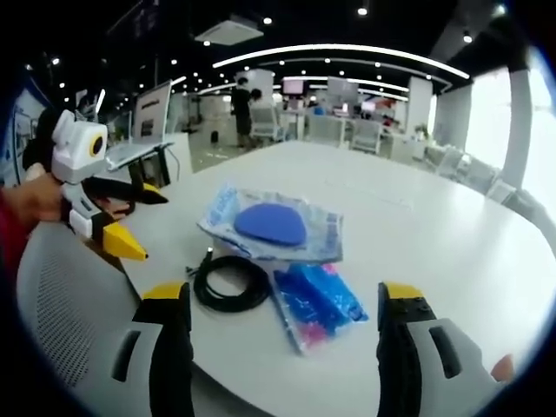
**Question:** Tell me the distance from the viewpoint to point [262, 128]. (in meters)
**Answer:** 2.91 m

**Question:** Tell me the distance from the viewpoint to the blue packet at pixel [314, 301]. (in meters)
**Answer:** 0.21 m

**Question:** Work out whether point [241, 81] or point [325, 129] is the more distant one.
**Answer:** Point [241, 81]

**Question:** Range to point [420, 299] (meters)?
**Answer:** 0.07 m

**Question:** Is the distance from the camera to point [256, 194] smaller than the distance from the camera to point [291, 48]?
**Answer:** Yes

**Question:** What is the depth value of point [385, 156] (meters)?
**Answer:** 2.73 m

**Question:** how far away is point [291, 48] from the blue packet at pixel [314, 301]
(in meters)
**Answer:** 4.87 m

